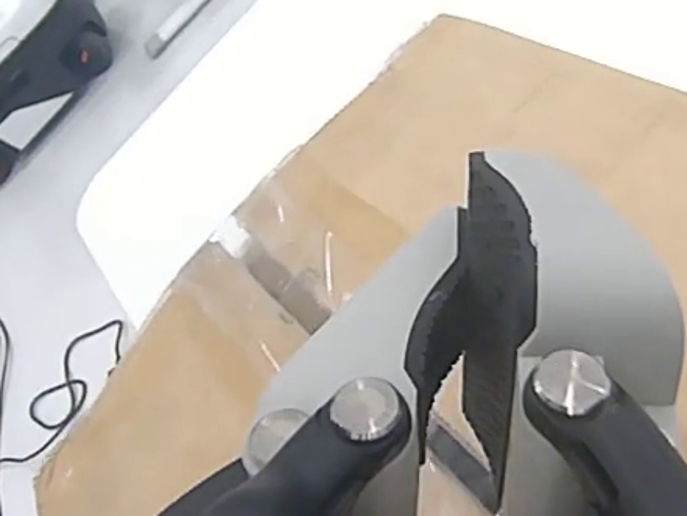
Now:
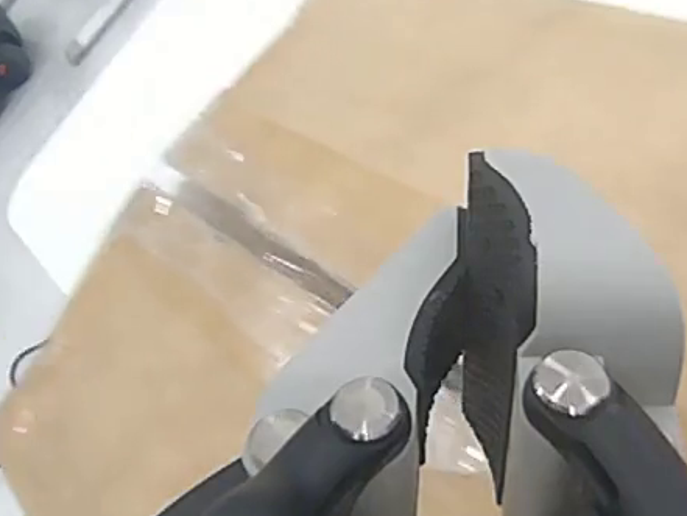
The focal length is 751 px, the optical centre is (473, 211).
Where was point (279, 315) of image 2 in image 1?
hidden
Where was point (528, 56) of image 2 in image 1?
[633, 156]
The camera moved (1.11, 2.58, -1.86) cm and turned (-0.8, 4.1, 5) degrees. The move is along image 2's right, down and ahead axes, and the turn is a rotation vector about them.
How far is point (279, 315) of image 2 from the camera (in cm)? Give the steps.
Match in image 1: hidden, so can't triangulate
Estimated depth ≈ 22.0 cm
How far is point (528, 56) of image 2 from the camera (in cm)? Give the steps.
Match in image 1: (633, 156)
Lens distortion: small
Without the rotation = (633, 156) rotated by (0.8, -4.1, -5) degrees = (572, 135)
Disparity in y = 135 - 56 = 79 px
Pixels from centre = 135 - 211 = -76 px
Depth = (focal length * move down - pixels from centre * move ahead) / disparity = (751 * 2.58 - (-76) * (-1.86)) / 79 = (1937.58 - 141.36) / 79 = 1796.22 / 79 = 22.7 cm
